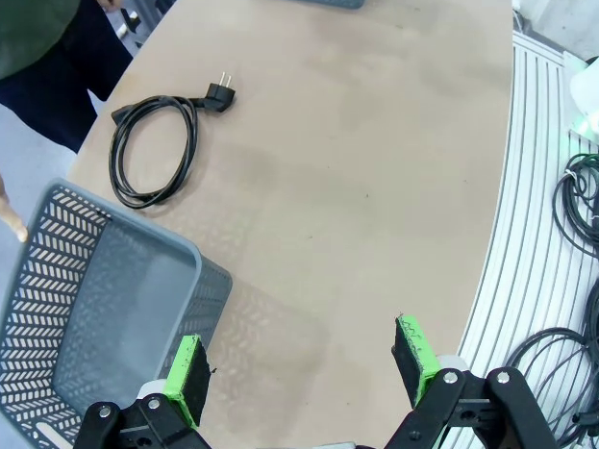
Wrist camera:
**Question:** So how far away from us is pixel (248, 177) in this picture? Roughly is fine.
**Answer:** around 427 mm

**Question:** So how far away from us is pixel (445, 303) in this picture? Roughly is fine.
**Answer:** around 371 mm

**Question:** So how far away from us is pixel (296, 153) in this picture? Roughly is fine.
**Answer:** around 428 mm

**Question:** So how far away from us is pixel (327, 427) in this picture? Roughly is fine.
**Answer:** around 350 mm

**Question:** So how far away from us is pixel (157, 330) in this picture? Roughly is fine.
**Answer:** around 390 mm

**Question:** So how far away from us is pixel (44, 206) in this picture? Roughly is fine.
**Answer:** around 316 mm

**Question:** If I'm looking through this camera, how far away is pixel (373, 9)? Roughly is fine.
**Answer:** around 478 mm

**Question:** What is the distance between pixel (44, 206) and pixel (296, 153), measured point to point? Roughly is fine.
**Answer:** around 311 mm

